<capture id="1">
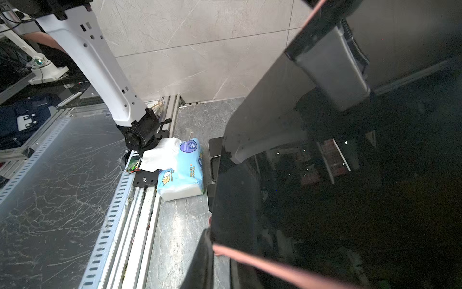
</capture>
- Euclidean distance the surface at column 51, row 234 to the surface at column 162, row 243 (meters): 0.278
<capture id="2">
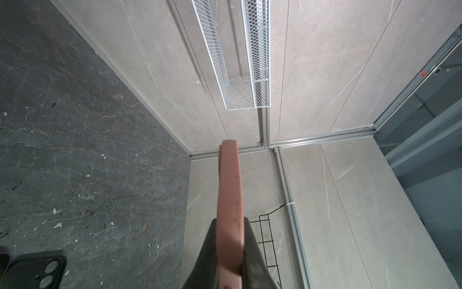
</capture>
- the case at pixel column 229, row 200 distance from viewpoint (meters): 0.076
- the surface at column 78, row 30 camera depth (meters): 0.361
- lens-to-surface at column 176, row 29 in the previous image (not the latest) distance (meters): 0.545
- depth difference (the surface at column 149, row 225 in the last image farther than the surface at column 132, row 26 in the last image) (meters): 0.108
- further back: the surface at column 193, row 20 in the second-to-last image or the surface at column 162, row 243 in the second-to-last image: surface at column 193, row 20 in the second-to-last image
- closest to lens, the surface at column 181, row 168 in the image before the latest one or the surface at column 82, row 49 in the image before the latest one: surface at column 82, row 49 in the image before the latest one
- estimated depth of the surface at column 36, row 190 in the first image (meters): 0.466
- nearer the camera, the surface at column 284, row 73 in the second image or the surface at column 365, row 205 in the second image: surface at column 284, row 73 in the second image
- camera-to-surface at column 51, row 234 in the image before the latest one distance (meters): 0.380
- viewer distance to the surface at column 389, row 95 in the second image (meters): 0.631
